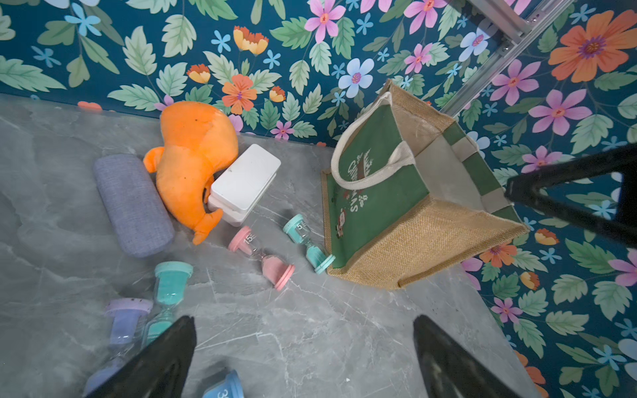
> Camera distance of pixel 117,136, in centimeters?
37.6 cm
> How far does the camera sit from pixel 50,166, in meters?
0.309 m
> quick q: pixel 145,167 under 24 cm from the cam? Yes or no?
No
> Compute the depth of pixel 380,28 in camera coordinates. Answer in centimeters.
43.4 cm
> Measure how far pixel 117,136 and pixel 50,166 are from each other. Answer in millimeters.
96 mm
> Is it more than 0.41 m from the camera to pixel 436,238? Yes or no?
No
